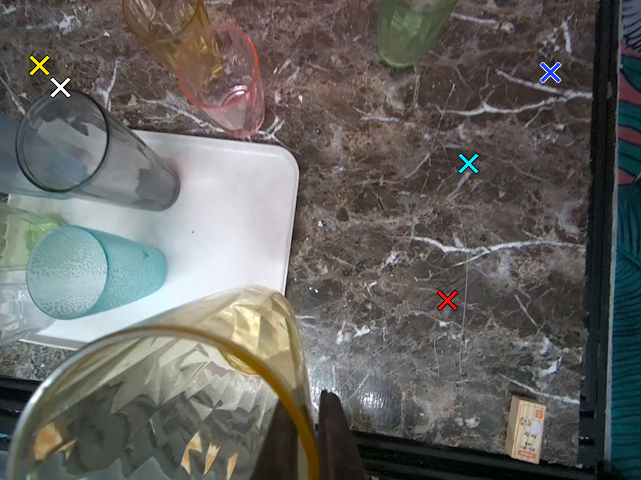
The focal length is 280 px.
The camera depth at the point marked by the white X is 38.0 centimetres.
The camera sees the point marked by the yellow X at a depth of 38.2 centimetres.
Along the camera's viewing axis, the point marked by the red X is 35.4 centimetres out.
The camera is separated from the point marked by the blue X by 37.5 centimetres.
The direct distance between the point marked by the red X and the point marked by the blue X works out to 29.7 centimetres.
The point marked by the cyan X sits 36.7 centimetres from the camera.
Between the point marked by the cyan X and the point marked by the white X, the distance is 56.0 centimetres.
